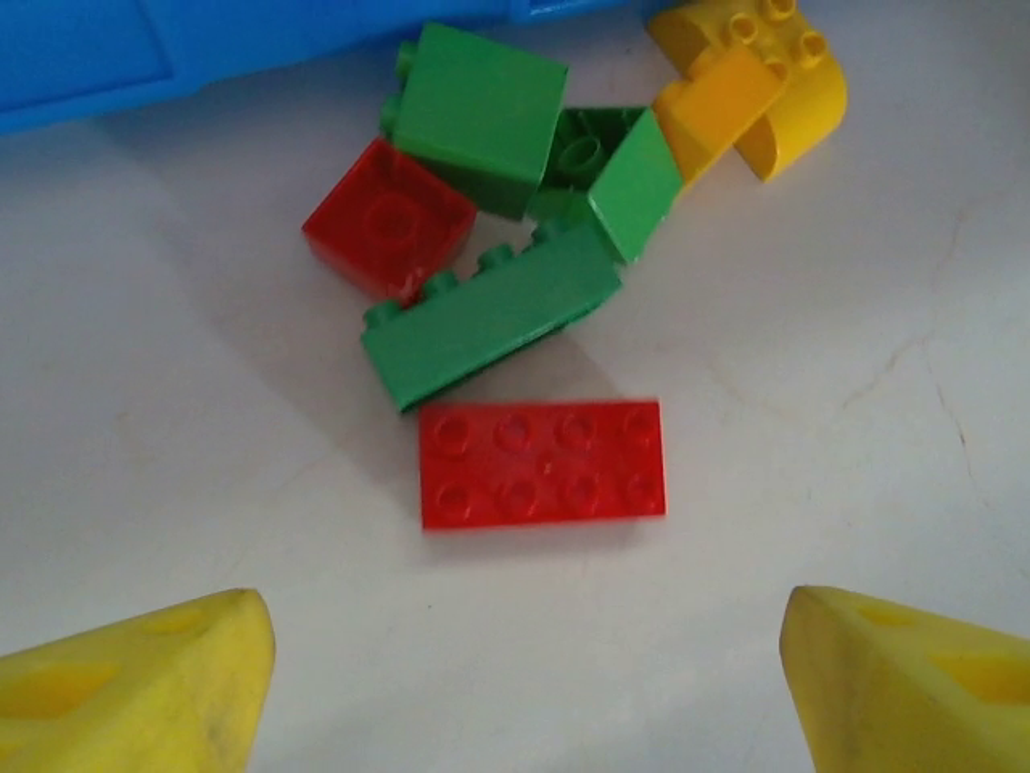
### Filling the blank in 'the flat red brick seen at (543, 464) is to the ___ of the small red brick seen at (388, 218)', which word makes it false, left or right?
Left.

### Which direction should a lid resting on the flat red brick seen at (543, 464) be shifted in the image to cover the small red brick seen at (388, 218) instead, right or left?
Left.

